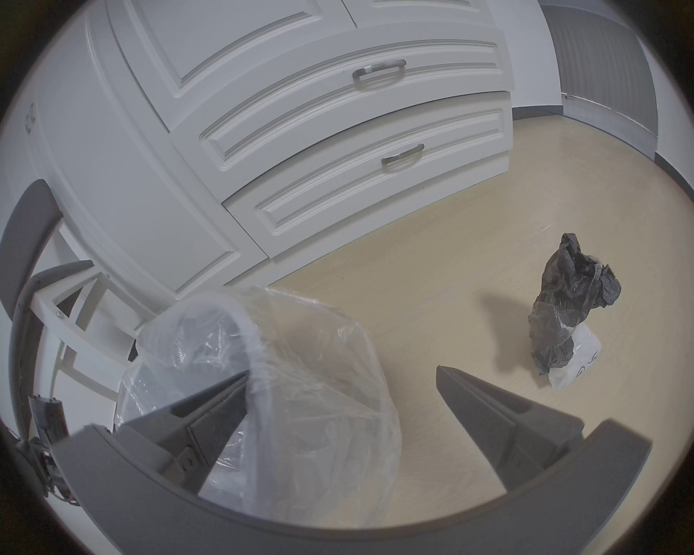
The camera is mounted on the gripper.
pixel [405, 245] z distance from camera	42.6 centimetres.
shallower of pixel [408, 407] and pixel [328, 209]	Pixel [408, 407].
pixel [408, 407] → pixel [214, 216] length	51.3 centimetres.
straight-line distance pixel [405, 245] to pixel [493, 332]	26.3 centimetres.
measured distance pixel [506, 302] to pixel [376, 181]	36.0 centimetres.
